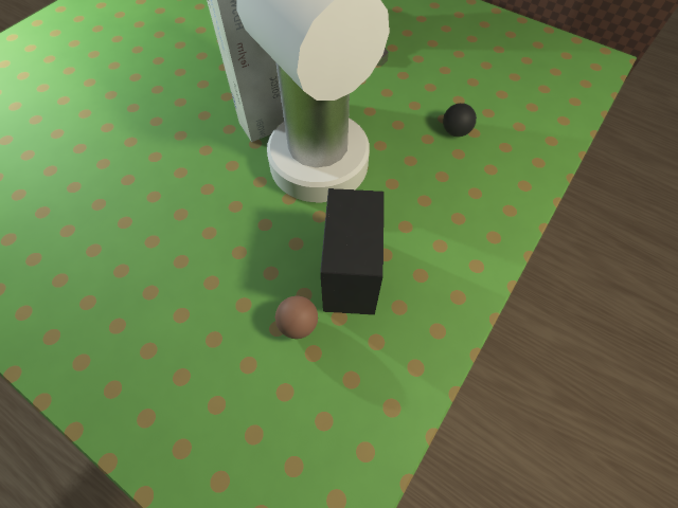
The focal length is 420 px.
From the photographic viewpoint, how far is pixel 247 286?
17.06 inches

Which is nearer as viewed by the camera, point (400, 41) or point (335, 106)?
point (335, 106)

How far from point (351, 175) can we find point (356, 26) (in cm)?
16.4

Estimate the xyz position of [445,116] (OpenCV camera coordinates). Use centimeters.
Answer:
(12.9, -16.6, 51.6)

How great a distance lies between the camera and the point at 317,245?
45.7 centimetres

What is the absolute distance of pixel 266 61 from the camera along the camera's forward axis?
45.0 cm

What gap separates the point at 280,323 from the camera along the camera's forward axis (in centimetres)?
38.2

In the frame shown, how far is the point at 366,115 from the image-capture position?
0.55m

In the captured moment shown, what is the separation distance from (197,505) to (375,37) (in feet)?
1.32

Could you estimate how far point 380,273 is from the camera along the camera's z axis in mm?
344

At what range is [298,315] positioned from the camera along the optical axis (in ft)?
1.24

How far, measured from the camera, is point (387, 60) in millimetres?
605

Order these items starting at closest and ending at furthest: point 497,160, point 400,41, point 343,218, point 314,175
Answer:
point 343,218
point 314,175
point 497,160
point 400,41

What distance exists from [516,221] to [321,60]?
28.0cm

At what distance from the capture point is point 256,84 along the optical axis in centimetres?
46.5

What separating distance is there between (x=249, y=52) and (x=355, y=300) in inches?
10.70

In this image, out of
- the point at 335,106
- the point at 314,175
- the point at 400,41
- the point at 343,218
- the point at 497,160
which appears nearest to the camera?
the point at 343,218

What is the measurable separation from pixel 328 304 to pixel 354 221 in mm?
86

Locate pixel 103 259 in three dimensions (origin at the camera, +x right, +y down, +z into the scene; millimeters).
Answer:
(-248, 6, 447)

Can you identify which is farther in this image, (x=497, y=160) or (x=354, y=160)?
(x=497, y=160)

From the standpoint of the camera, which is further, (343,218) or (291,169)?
(291,169)

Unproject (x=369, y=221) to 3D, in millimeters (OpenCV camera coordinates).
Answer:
(26, -28, 368)

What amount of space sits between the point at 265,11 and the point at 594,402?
129.6 centimetres
